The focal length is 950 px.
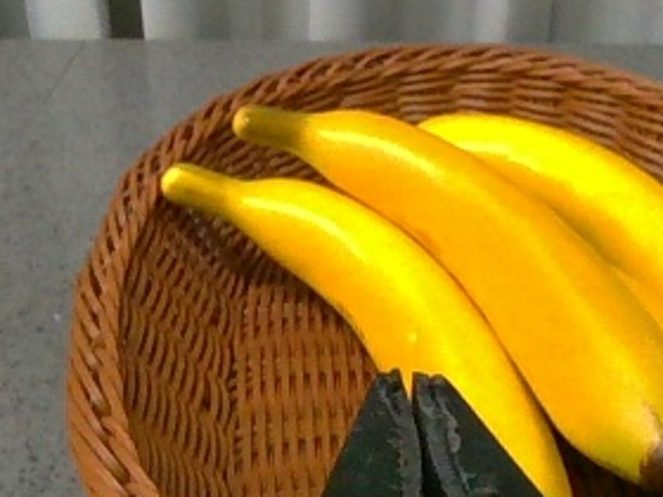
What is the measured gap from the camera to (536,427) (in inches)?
10.60

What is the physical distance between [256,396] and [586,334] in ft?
0.375

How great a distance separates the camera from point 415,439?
8.6 cm

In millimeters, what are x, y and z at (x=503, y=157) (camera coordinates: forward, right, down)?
(398, 72, -39)

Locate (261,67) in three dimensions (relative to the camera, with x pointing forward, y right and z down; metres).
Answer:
(0.594, -0.045, -0.116)

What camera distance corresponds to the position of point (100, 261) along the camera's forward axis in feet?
0.986

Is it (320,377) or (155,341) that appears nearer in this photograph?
(155,341)

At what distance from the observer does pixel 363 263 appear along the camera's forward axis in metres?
0.316

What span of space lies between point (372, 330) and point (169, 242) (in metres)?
0.083

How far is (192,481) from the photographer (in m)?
0.273

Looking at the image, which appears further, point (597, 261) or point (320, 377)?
point (320, 377)

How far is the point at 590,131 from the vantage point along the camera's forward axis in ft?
1.381

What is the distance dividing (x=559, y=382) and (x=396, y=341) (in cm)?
5.3

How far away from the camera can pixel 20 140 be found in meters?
0.499

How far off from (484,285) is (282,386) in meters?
0.079

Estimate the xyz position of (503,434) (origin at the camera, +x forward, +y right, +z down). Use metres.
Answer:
(0.263, 0.047, 0.050)

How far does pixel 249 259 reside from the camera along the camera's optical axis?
1.261 feet

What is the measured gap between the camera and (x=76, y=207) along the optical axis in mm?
443

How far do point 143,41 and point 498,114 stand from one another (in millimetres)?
293

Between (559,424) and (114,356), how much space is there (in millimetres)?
125
